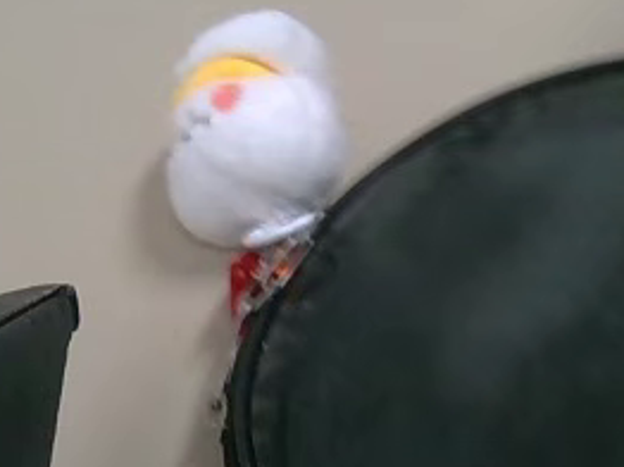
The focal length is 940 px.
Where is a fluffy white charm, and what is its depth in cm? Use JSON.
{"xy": [256, 156], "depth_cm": 23.0}
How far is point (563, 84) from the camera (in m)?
0.25
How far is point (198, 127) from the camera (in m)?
0.23
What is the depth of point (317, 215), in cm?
24.2
